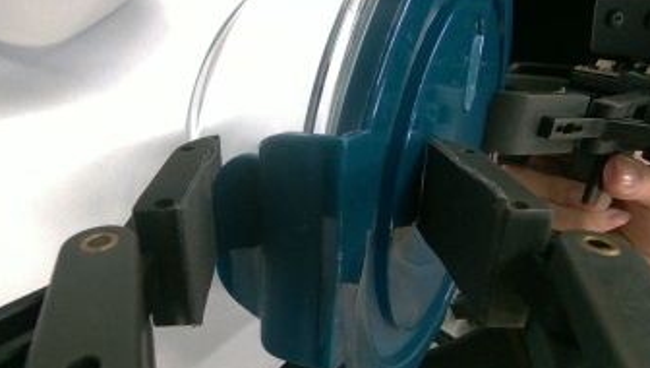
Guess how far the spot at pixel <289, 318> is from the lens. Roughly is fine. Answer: 10 centimetres
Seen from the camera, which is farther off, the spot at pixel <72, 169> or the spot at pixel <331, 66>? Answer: the spot at pixel <72, 169>
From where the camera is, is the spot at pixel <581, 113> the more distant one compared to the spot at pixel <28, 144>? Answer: yes
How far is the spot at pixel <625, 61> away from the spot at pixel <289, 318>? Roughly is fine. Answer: 24 centimetres
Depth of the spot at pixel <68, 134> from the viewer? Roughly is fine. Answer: 15 centimetres
